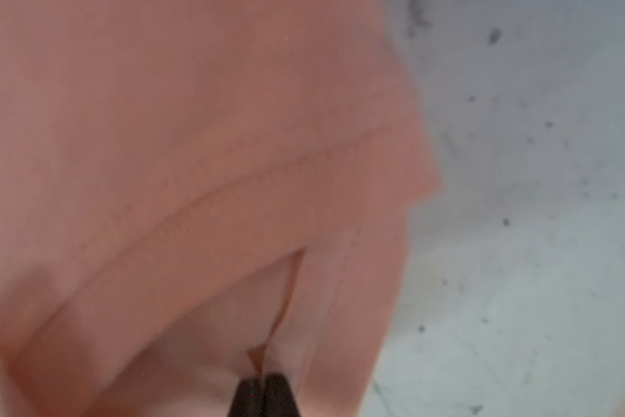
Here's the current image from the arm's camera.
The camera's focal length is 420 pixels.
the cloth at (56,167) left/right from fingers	34 millimetres left
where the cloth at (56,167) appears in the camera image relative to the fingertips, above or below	above
